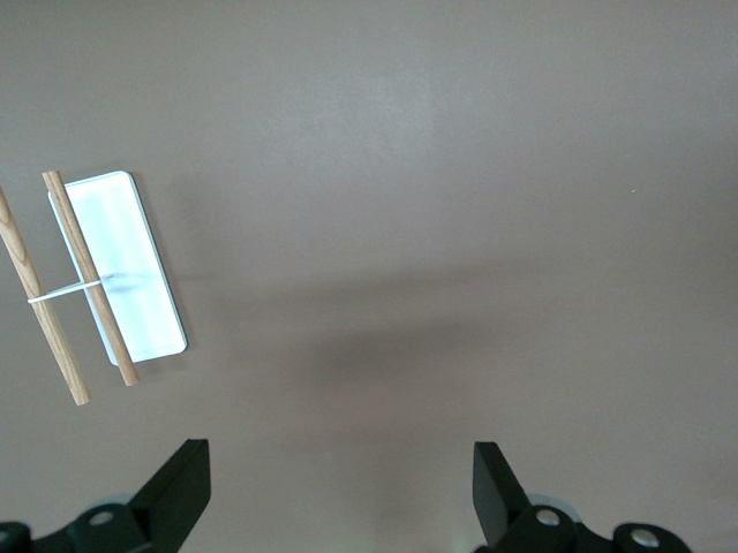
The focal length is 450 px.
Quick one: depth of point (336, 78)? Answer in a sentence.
From the viewpoint of this photo, point (336, 78) is 505 mm away.
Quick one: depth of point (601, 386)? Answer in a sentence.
From the viewpoint of this photo, point (601, 386) is 591 mm away.
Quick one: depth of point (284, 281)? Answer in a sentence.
From the viewpoint of this photo, point (284, 281) is 564 mm away.
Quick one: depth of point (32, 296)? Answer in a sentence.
From the viewpoint of this photo, point (32, 296) is 428 mm away.
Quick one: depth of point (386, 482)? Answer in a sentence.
From the viewpoint of this photo, point (386, 482) is 633 mm away.
